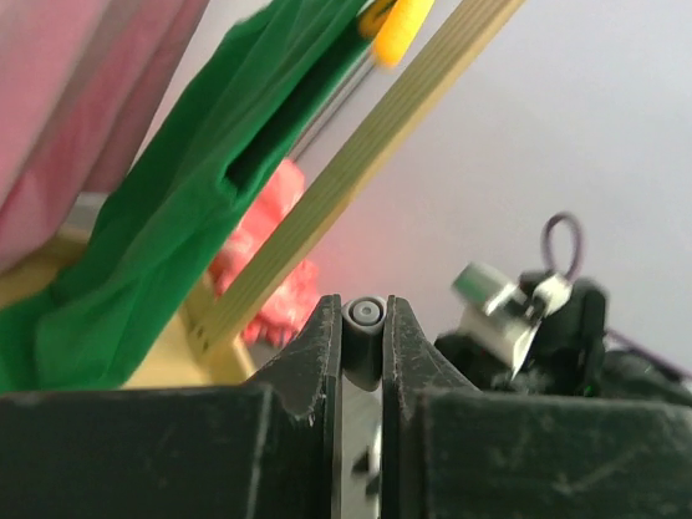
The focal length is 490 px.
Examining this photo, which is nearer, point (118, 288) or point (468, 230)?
point (118, 288)

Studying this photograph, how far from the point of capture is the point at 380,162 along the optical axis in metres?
0.478

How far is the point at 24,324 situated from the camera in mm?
436

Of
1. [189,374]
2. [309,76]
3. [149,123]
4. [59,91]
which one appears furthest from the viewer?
[189,374]

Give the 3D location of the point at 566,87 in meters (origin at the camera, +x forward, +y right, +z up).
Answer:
(0.729, 0.340, 0.265)

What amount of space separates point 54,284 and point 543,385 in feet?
1.524

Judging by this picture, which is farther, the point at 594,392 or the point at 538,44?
the point at 538,44

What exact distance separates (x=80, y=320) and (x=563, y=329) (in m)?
0.369

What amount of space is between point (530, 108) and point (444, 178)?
17.3 centimetres

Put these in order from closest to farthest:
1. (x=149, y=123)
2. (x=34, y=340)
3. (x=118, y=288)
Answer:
(x=118, y=288) → (x=34, y=340) → (x=149, y=123)

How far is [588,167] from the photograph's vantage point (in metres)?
0.719

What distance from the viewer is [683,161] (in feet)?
2.161

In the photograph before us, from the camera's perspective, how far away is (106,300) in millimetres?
356

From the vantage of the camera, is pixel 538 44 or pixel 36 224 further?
pixel 538 44

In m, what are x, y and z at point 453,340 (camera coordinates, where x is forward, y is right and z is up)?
(0.363, 0.081, -0.060)

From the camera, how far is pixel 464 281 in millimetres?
345

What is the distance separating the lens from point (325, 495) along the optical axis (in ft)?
0.212

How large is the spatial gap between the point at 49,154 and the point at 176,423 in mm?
468

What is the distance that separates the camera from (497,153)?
0.780m

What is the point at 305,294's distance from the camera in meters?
0.795

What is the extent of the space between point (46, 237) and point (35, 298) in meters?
0.060

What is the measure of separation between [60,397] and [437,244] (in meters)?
0.810

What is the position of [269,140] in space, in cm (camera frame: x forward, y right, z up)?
(28.3, -4.4, 6.9)
